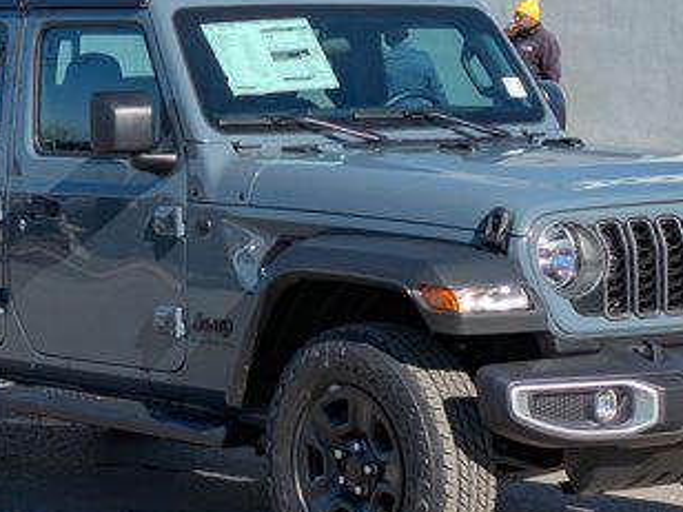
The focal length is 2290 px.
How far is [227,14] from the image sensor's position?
25.1ft

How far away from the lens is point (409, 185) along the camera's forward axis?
670 centimetres

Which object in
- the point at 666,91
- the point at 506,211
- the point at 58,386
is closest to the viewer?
the point at 506,211

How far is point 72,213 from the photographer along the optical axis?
761 cm

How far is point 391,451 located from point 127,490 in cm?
220

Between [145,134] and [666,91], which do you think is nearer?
[145,134]

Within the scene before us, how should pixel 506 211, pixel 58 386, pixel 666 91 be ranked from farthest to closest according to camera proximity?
1. pixel 666 91
2. pixel 58 386
3. pixel 506 211

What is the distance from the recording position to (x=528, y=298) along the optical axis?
21.0ft

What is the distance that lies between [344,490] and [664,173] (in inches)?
53.6

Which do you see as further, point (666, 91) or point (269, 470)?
point (666, 91)

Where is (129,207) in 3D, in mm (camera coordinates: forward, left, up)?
(7410, 686, 158)

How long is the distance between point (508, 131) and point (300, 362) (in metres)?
1.48

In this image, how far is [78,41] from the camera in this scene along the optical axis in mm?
7847

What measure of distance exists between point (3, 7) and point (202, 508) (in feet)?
6.37

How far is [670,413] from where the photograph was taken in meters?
6.41

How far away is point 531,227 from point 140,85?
66.4 inches

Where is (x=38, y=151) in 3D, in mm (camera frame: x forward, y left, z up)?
(7851, 1041, 359)

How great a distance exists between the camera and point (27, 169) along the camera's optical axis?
7845 millimetres

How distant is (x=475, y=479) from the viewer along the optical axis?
6.49 m

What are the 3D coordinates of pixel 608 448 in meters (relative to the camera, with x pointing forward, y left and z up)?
(6.59, -0.76, -0.55)

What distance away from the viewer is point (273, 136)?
7347mm

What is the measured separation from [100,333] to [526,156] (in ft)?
4.97

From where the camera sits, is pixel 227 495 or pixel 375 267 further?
pixel 227 495
